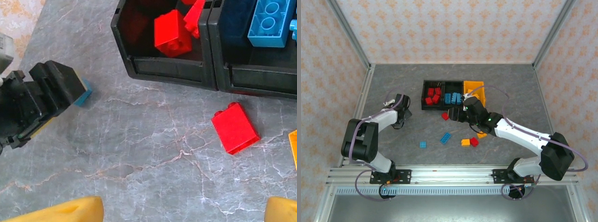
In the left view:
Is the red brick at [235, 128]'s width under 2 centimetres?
no
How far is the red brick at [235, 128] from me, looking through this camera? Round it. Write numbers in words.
twenty-four centimetres
